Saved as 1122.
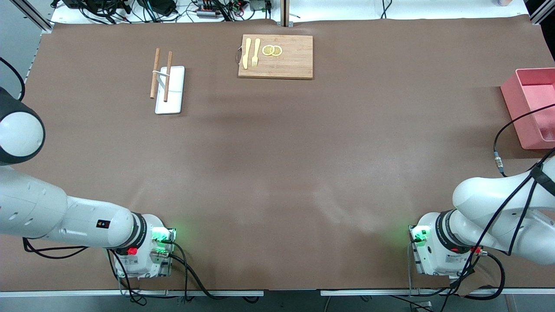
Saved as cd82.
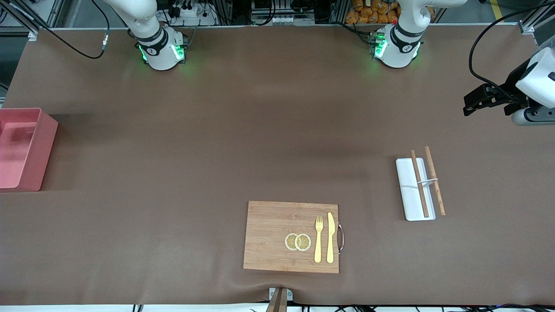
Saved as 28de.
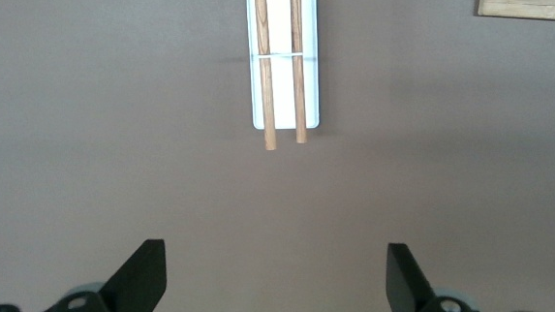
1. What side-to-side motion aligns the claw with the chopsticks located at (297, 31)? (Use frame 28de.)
Right 0.006 m.
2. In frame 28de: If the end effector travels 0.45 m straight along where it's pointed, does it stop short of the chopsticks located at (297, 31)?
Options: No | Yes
No
